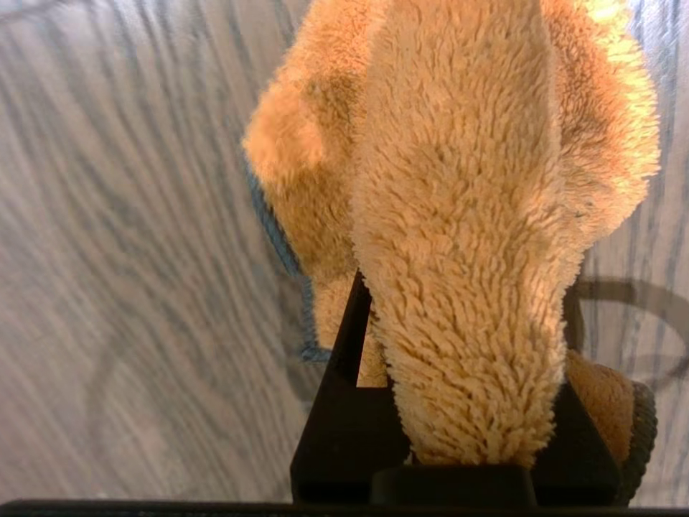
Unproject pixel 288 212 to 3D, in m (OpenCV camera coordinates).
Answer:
(-0.014, -0.012, 0.120)

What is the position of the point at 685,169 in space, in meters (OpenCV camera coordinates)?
(0.087, -0.023, 0.109)

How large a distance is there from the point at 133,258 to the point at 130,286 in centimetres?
1.1

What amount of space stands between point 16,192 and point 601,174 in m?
0.161

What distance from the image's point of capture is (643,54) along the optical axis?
0.326 feet

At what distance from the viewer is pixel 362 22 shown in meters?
0.098

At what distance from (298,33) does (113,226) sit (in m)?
0.081

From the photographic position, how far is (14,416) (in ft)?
0.637

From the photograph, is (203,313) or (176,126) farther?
(203,313)

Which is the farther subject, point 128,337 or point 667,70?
point 128,337

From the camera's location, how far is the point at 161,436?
0.187 m

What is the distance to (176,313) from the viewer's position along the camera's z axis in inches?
6.16

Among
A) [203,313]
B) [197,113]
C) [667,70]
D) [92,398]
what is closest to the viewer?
[667,70]

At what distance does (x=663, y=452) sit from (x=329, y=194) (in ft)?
0.498

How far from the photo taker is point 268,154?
0.114m

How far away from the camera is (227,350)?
0.160 m

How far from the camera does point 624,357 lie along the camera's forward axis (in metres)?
0.137
